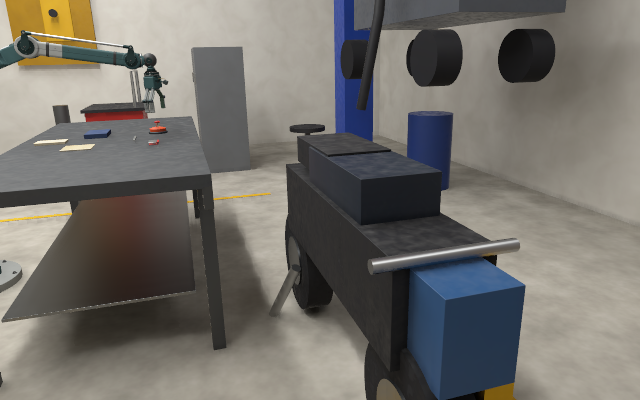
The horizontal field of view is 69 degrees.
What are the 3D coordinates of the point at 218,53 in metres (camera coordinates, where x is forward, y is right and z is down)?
(5.285, -1.150, -1.660)

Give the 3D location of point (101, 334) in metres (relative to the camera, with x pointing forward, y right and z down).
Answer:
(2.332, -1.093, 0.673)

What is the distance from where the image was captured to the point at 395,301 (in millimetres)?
1242

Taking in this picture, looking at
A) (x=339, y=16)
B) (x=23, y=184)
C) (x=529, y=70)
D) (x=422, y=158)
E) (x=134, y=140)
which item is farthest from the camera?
(x=339, y=16)

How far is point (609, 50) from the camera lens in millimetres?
3676

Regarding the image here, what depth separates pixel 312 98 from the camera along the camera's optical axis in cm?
762.2

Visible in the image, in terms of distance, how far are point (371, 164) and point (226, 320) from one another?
1.294 m

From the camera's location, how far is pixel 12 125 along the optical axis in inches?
255.84

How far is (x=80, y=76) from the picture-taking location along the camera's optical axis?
657.6 centimetres

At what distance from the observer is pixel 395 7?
3.631m

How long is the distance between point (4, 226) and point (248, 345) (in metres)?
2.934

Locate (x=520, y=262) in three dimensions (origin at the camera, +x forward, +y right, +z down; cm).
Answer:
(302.6, 130.1, 40.6)

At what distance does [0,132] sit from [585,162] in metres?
7.187

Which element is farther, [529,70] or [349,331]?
[529,70]

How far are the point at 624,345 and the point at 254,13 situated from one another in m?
6.438

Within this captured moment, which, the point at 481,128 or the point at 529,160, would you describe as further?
the point at 481,128

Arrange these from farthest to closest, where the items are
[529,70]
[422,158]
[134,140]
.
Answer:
[422,158], [529,70], [134,140]

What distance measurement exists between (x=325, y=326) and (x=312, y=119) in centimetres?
571.5

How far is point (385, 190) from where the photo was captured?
1454 mm

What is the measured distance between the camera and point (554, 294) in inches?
102.93

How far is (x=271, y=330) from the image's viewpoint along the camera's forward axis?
7.649 feet

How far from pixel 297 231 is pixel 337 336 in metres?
0.547

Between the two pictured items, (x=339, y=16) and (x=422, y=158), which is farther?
(x=339, y=16)
